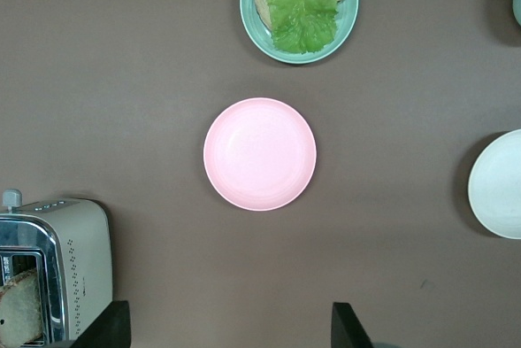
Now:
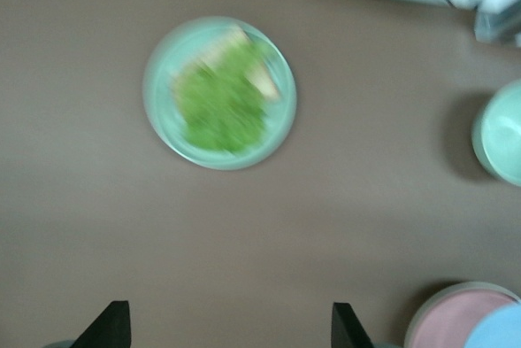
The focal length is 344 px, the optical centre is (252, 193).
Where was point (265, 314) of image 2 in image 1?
[351, 179]
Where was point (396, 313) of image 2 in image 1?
[456, 164]
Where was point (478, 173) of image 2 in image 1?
[520, 36]
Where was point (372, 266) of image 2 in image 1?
[433, 129]
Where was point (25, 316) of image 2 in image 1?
[164, 206]
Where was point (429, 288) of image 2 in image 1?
[482, 140]
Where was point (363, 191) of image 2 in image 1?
[420, 67]
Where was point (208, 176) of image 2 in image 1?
[292, 74]
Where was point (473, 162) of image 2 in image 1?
[514, 27]
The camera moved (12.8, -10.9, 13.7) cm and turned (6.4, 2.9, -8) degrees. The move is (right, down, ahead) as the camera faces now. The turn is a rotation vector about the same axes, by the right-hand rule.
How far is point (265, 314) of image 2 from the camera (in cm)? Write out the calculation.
Same point in image 1: (351, 179)
Lens distortion: small
Without the rotation = (351, 179) rotated by (-6.4, -2.9, 8) degrees = (331, 230)
Parallax in y = 230 − 314 = -84 px
Pixels from centre = 230 − 193 = 37 px
Depth = (focal length × move down − pixels from centre × move ahead) ÷ parallax = (344 × (-10.9) − 37 × 13.7) ÷ (-84) = (-3749.6 − 506.9) ÷ (-84) = -4256.5 ÷ (-84) = 50.7 cm
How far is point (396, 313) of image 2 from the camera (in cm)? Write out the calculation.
Same point in image 1: (456, 164)
Lens distortion: small
Without the rotation = (456, 164) rotated by (-6.4, -2.9, 8) degrees = (433, 229)
Parallax in y = 229 − 313 = -84 px
Pixels from centre = 229 − 193 = 36 px
Depth = (focal length × move down − pixels from centre × move ahead) ÷ parallax = (344 × (-10.9) − 36 × 13.7) ÷ (-84) = (-3749.6 − 493.2) ÷ (-84) = -4242.8 ÷ (-84) = 50.5 cm
